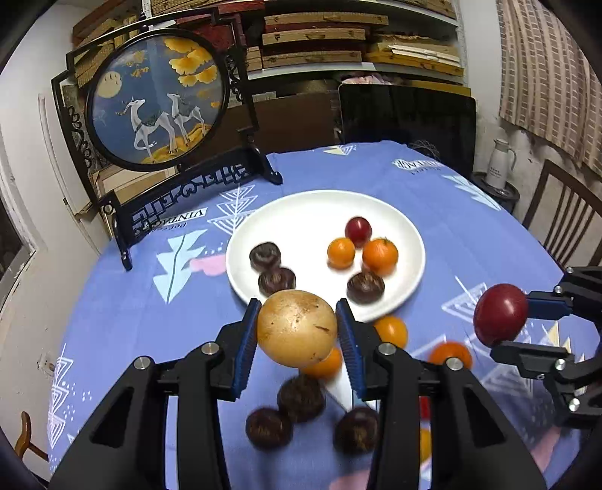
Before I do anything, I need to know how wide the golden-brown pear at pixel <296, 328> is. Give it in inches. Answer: 1.6
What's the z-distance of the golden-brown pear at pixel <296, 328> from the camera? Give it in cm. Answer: 9.9
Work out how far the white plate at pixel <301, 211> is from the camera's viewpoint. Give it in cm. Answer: 38.1
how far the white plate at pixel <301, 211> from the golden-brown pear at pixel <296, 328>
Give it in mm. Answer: 298
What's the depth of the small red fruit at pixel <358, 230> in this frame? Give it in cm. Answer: 29.4
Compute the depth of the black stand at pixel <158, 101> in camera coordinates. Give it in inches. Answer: 12.6
